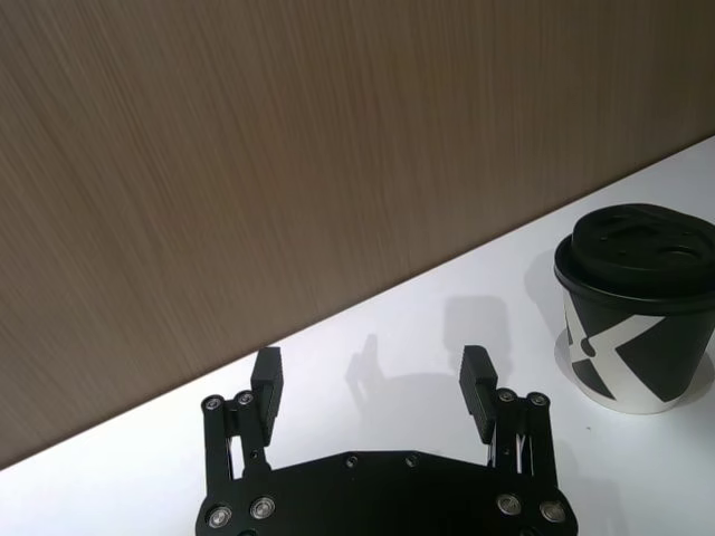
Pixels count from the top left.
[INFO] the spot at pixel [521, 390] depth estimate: 304 millimetres
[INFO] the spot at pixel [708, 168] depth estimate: 538 millimetres
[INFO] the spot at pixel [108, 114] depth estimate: 294 millimetres
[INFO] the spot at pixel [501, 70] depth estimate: 418 millimetres
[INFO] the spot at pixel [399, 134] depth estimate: 397 millimetres
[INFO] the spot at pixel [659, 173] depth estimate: 550 millimetres
